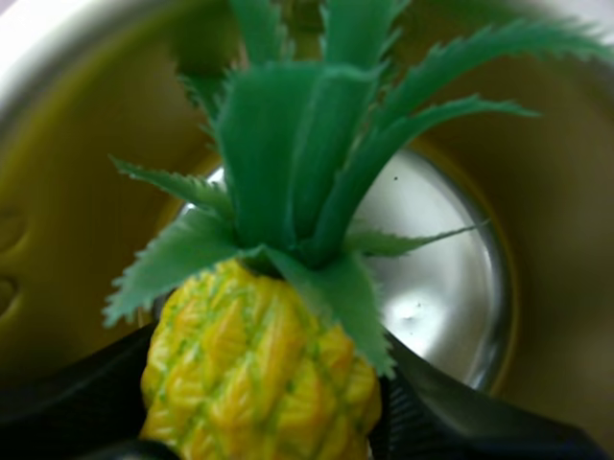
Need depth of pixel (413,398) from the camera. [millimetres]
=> About 71 mm
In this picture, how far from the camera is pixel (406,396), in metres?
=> About 0.075 m
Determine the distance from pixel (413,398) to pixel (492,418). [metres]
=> About 0.015 m
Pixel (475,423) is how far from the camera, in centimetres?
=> About 5.9 cm
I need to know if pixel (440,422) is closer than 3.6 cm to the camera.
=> Nope
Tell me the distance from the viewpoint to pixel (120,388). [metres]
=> About 0.086 m
